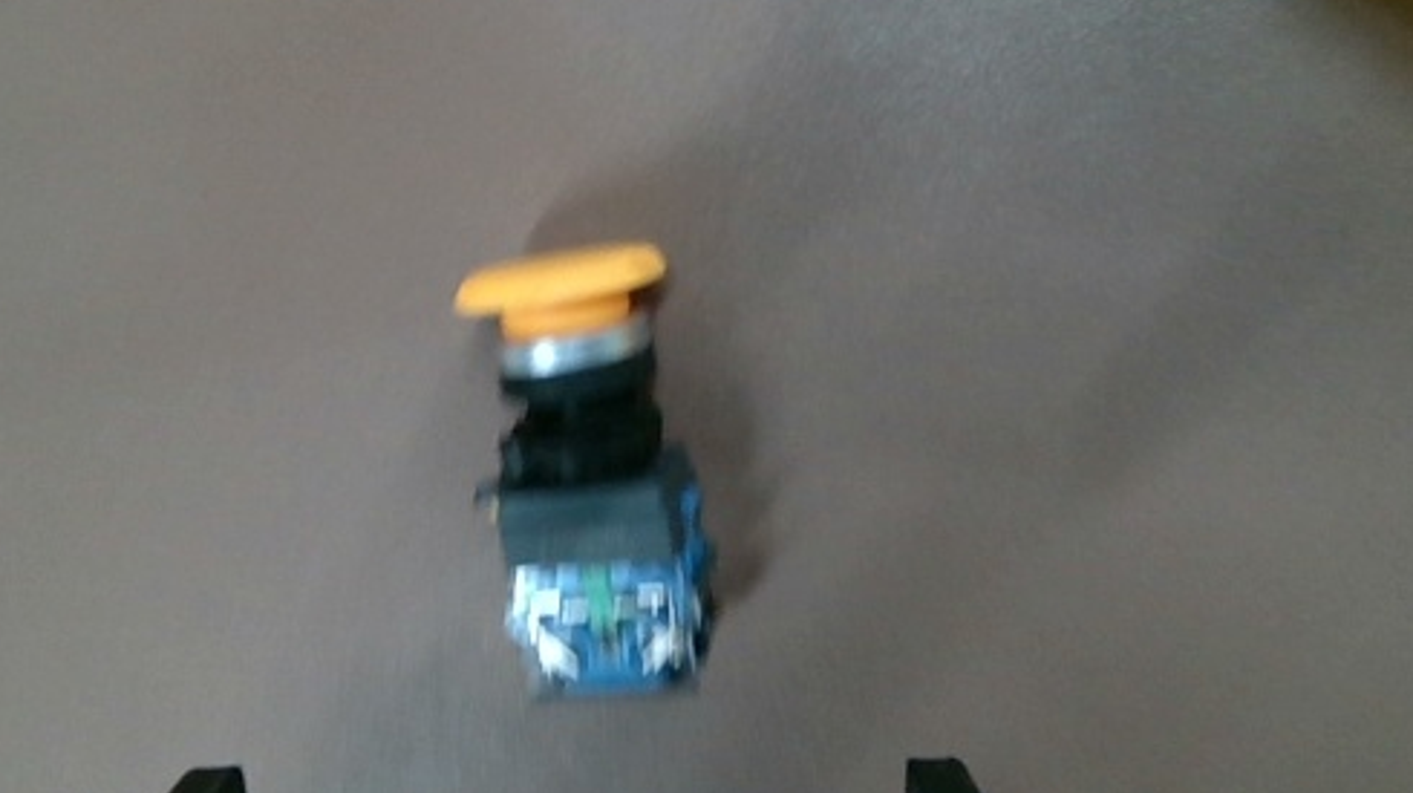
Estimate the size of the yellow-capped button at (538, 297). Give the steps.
Real size ≈ 3.7 cm
Opposite edges: (460, 311), (662, 277)
Apparent size = √((662 - 460)² + (311 - 277)²) = 205 px
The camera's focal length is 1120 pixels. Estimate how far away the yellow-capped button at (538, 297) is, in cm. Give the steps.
Distance from the camera = focal length · real size / apparent size = 1120 · 3.7 / 205 = 20.2 cm
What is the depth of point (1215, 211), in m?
0.20
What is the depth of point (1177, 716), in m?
0.21
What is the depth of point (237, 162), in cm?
23.1
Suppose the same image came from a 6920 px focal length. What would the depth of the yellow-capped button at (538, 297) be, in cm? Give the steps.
Distance from the camera = focal length · real size / apparent size = 6920 · 3.7 / 205 = 124.9 cm
